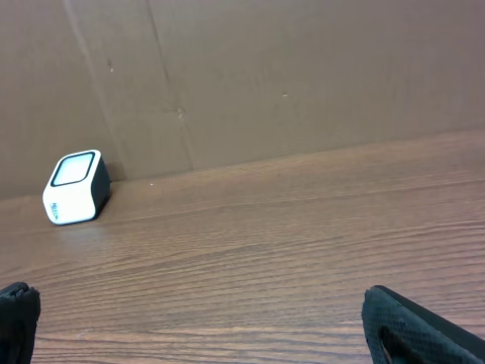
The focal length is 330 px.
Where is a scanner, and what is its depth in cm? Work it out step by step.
Location: (77, 187)
Edge pixels: (42, 196), (110, 179)
Size in the image = √((110 - 42)² + (196 - 179)²) = 70 px
True size ≈ 12.2 cm
Depth = focal length × true size / size in the image = 330 × 12.2 / 70 = 57.5 cm
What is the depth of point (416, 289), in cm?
29.2
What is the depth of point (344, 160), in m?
0.548
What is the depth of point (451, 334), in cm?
6.7
